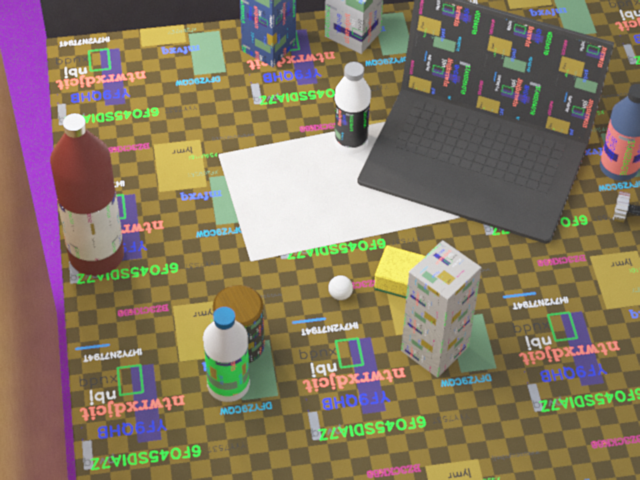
the laptop seen at column 490, row 117 z-depth: 2.64 metres.
camera range to the ball seen at column 340, row 287: 2.40 metres.
lens-to-bottle seen at column 87, row 199 distance: 2.30 metres.
